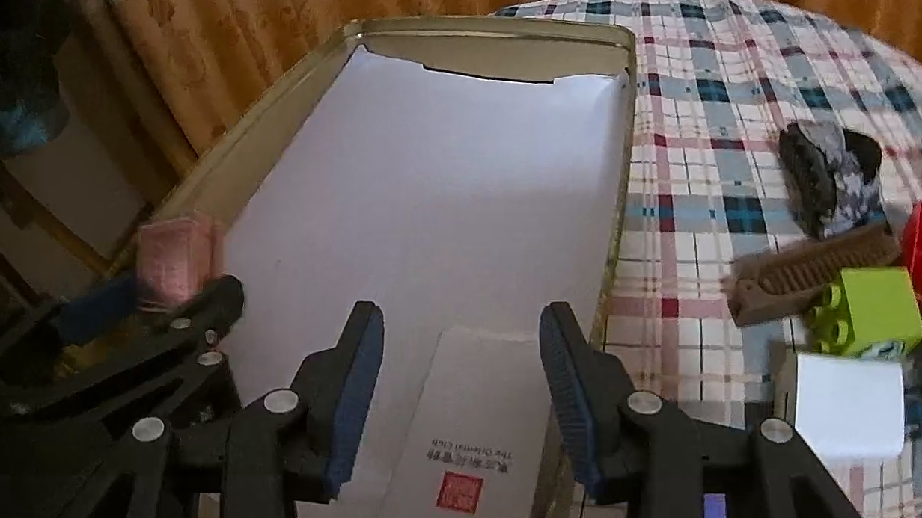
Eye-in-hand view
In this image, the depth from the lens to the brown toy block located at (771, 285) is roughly 15.0 cm.
